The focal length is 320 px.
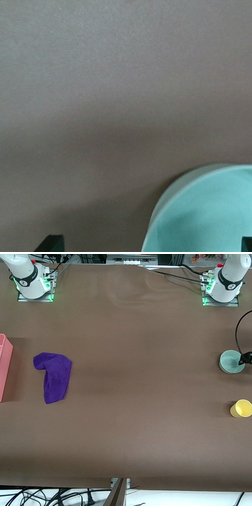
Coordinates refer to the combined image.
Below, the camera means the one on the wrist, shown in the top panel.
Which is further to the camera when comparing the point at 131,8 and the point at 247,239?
the point at 131,8

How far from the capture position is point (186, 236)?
0.229m

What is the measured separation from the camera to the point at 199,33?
20.4cm

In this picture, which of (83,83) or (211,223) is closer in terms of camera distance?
(83,83)

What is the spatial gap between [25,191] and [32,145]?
0.030m

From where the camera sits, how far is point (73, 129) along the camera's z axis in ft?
0.691

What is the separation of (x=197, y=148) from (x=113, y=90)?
2.72 inches

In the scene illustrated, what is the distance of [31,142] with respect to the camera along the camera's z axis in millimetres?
211

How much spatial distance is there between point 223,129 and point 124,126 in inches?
2.68

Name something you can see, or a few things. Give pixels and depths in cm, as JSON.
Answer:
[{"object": "pale mint-green bowl", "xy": [229, 235], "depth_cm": 23.1}]

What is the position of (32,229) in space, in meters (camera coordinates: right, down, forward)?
(-0.060, 0.068, 0.221)

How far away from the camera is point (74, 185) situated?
217mm

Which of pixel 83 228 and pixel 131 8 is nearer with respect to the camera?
pixel 131 8

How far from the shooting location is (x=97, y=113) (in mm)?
210

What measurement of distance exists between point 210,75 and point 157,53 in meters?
0.038

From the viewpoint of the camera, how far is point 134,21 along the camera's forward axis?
0.659 ft

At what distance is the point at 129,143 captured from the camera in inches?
8.43

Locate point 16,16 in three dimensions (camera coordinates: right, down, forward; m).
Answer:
(-0.063, -0.064, 0.198)
